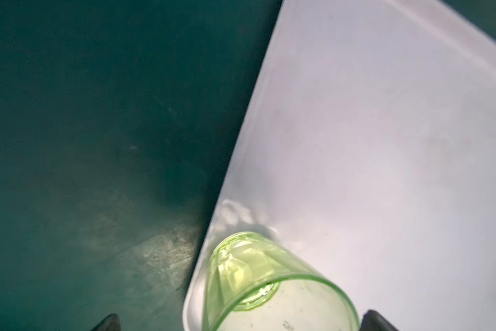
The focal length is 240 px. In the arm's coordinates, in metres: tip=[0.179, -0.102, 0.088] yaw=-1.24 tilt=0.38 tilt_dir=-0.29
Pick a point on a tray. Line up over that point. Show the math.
Tray: pixel (407, 167)
Where the gripper would land: (213, 246)
Gap right in the picture ≈ 0.156 m
Gap up in the picture ≈ 0.047 m
Picture right, in the arm's axes = (cos(yaw), sin(yaw)) = (cos(-1.24), sin(-1.24)) = (0.325, -0.946)
Picture up, in the arm's axes = (-sin(yaw), cos(yaw)) = (0.946, 0.325)
Move = gap right × picture right + gap up × picture up = 0.156 × (0.325, -0.946) + 0.047 × (0.946, 0.325) = (0.095, -0.132) m
New position = tip + move = (0.179, -0.102) + (0.095, -0.132) = (0.274, -0.234) m
Distance to move = √(0.095² + (-0.132)²) = 0.163 m
Lined up already (within 0.02 m)? 0.163 ≥ 0.02, so no
